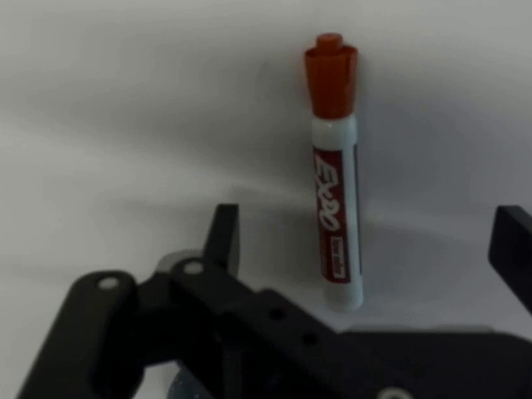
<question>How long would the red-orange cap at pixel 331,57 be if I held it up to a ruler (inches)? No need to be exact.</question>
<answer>It's 1 in long.</answer>
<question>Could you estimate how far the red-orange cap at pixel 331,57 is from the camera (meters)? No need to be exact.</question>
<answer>Estimated at 0.16 m.</answer>
